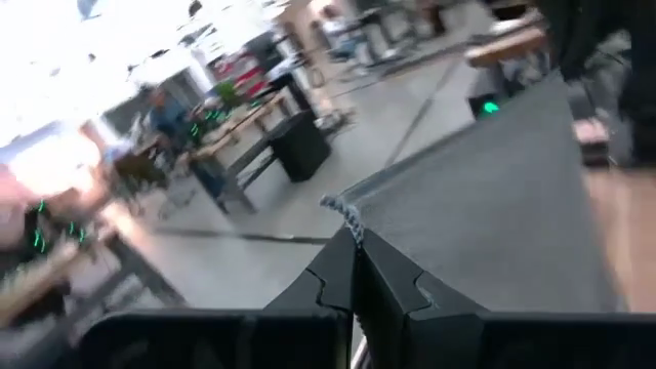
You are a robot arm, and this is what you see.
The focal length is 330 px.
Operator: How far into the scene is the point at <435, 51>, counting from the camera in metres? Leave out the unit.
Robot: 4.94
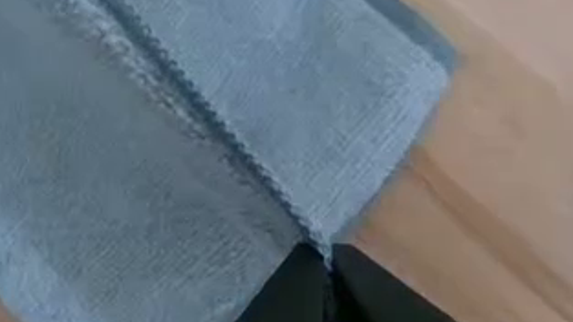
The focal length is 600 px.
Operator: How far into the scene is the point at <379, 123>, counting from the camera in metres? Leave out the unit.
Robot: 0.16
